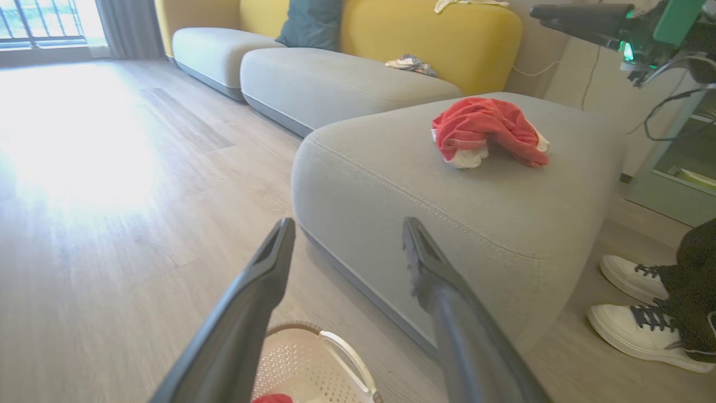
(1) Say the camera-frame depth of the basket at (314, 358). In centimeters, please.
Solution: 45.7 cm
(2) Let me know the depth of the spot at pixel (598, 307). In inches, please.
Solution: 26.3 in
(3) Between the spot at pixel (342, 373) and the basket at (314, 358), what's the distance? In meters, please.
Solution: 0.065 m
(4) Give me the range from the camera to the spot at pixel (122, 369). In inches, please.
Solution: 18.8 in
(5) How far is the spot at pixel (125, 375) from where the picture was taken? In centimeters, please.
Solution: 47.0 cm
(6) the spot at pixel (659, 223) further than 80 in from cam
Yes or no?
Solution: no
